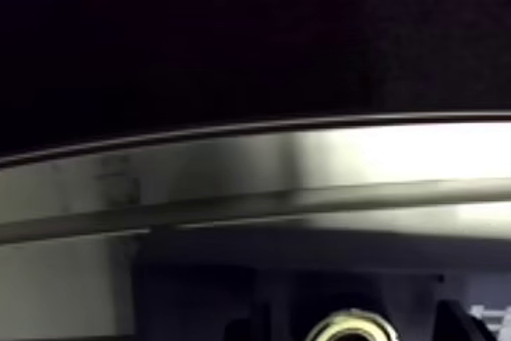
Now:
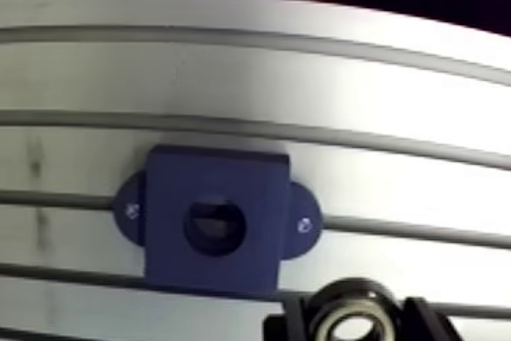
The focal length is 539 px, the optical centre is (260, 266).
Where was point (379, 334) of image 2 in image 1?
moved
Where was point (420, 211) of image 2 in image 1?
out of view
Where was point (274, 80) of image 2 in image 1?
out of view
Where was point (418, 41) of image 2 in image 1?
out of view
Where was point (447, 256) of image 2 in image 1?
out of view
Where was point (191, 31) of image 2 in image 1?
out of view
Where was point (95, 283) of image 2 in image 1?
out of view
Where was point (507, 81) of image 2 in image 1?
out of view
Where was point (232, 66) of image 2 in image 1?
out of view
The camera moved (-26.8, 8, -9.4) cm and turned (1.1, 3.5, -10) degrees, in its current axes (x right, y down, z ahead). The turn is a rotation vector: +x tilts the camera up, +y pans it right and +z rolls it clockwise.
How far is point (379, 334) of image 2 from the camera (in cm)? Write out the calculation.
In image 1: it moved, so can't triangulate
Depth ≈ 17.6 cm
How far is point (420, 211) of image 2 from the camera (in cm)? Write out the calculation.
In image 1: out of view, so can't triangulate
Depth ≈ 30.4 cm
